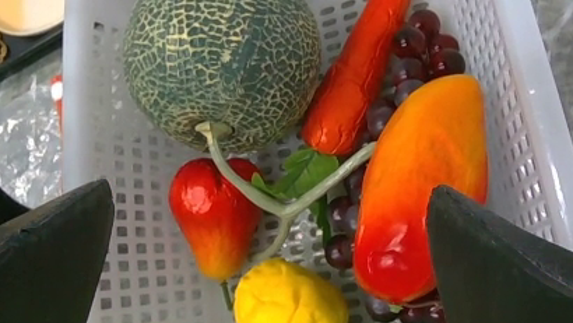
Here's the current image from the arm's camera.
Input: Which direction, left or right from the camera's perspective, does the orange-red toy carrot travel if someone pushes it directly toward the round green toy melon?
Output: left
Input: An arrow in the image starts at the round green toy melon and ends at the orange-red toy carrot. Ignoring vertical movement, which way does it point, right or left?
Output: right
